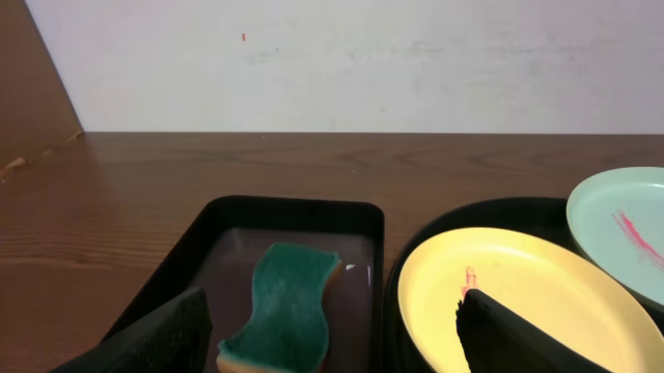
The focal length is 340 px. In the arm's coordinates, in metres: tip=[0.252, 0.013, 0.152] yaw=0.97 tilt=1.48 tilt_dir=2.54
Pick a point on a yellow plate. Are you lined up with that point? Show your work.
Yellow plate: at (509, 290)
Where the gripper would land, going straight down: below the image
Offset right in the image ≈ 0.151 m
Offset up in the image ≈ 0.140 m
Image right, in the arm's axes = (cos(yaw), sin(yaw)) = (cos(0.97), sin(0.97)) = (0.565, 0.825)
Image up, in the arm's axes = (-sin(yaw), cos(yaw)) = (-0.825, 0.565)
Move = offset right × image right + offset up × image up = 0.151 × (0.565, 0.825) + 0.140 × (-0.825, 0.565) = (-0.030, 0.204) m
Goal = tip + move = (0.252, 0.013) + (-0.030, 0.204) = (0.222, 0.217) m
Length of the move = √((-0.030)² + 0.204²) = 0.206 m
Lined up (within 0.02 m)? 0.206 ≥ 0.02, so no
